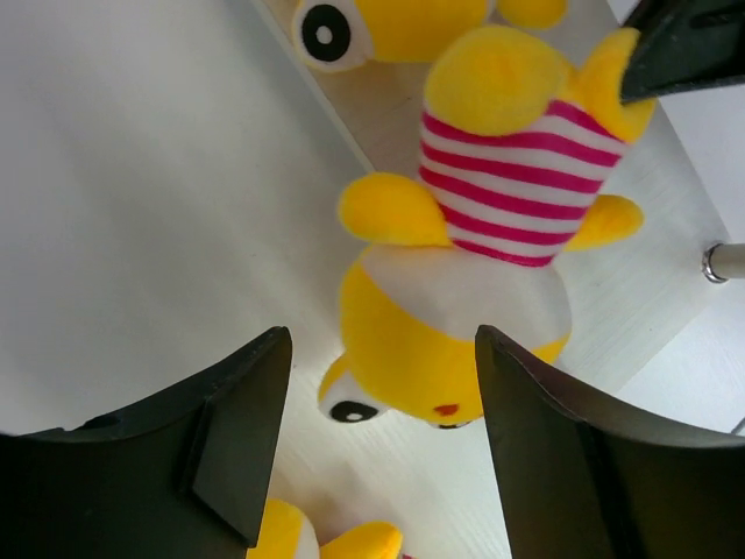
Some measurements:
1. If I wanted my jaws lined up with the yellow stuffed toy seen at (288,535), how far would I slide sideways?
0.050 meters to the left.
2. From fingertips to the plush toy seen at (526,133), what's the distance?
0.093 meters.
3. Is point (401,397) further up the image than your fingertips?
No.
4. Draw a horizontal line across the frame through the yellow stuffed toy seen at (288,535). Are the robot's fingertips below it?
No.
